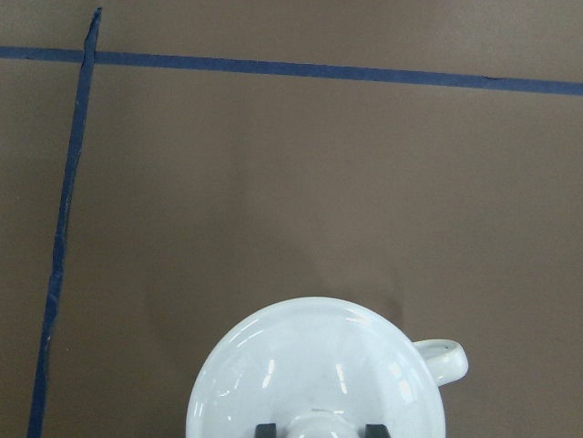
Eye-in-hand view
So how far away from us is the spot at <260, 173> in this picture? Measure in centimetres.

30.5

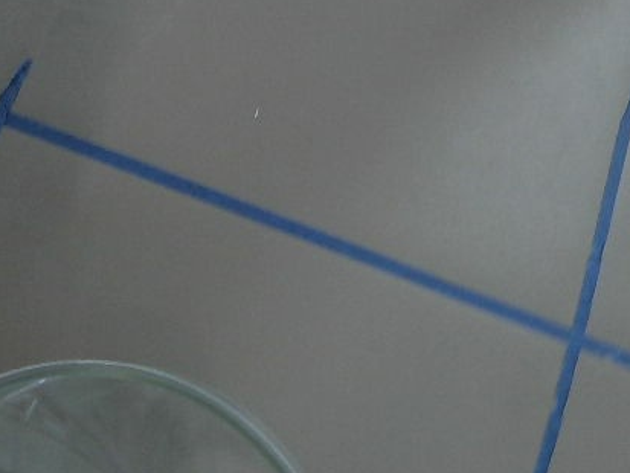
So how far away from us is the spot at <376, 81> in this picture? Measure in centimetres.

47.1

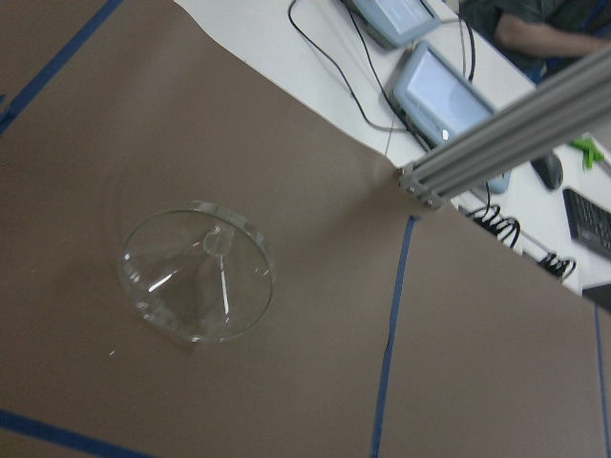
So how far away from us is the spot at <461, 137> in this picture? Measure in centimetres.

48.7

